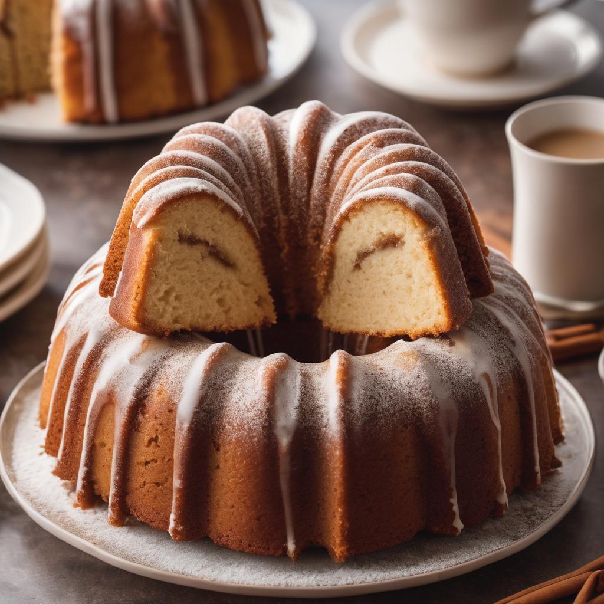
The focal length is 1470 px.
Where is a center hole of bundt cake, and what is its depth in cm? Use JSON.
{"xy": [300, 341], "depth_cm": 75.6}
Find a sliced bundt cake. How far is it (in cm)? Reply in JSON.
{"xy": [296, 228], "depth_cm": 72.2}
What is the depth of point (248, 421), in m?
0.639
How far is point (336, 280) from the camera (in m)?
0.700
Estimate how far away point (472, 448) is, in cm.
65.9
